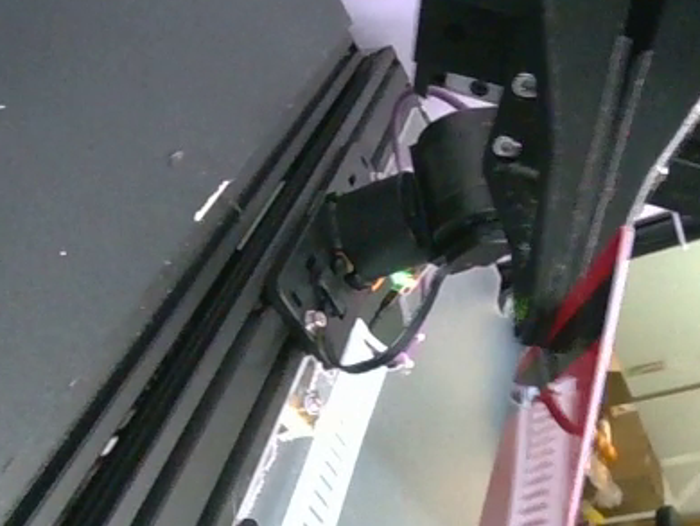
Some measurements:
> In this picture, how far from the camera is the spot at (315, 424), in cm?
Estimated at 40.2 centimeters.
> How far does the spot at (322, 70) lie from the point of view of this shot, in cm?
57.2 centimeters from the camera.
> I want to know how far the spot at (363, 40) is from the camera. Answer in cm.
72.4 centimeters.
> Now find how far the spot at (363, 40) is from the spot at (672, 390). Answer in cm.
Around 338.8 centimeters, point to point.
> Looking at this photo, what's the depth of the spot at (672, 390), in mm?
Around 3527 millimeters.
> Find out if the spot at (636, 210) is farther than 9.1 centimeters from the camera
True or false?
true
